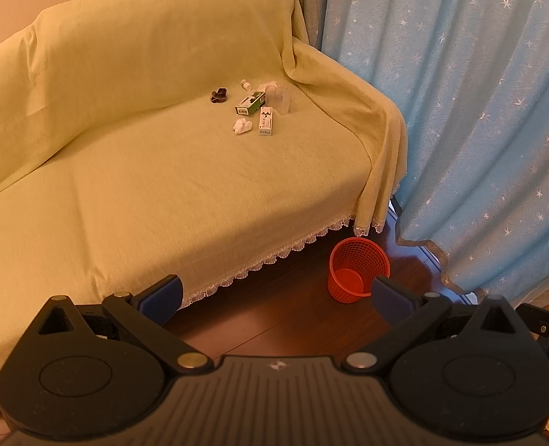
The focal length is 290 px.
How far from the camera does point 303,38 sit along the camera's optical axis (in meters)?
0.94

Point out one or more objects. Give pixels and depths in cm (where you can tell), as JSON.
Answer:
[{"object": "clear plastic container", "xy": [280, 97]}, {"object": "sofa", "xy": [149, 179], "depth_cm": 75.1}, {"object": "empty orange mesh basket", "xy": [358, 270]}, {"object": "small white bottle", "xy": [247, 84], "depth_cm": 97.5}, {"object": "white box", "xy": [266, 120], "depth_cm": 86.0}, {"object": "crumpled tissue", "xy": [242, 125], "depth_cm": 85.4}]

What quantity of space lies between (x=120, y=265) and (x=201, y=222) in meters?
0.23

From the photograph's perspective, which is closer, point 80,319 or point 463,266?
point 80,319

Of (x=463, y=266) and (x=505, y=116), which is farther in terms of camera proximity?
(x=463, y=266)

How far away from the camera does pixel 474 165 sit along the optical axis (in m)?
0.66

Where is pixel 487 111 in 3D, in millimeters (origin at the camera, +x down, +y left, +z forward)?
(-287, -551, 550)

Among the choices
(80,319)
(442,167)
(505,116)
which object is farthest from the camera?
(442,167)

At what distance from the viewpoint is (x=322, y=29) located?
921 millimetres

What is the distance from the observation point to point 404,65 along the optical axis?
736 mm

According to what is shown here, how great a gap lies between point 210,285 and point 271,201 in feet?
1.00

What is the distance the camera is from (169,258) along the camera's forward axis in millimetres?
644

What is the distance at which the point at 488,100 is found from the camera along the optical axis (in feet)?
1.76

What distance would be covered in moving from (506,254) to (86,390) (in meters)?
1.01

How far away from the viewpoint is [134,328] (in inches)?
2.89

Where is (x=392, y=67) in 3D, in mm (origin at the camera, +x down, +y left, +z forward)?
(-505, -385, 781)

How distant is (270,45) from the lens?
920 mm

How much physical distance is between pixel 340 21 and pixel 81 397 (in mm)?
1123
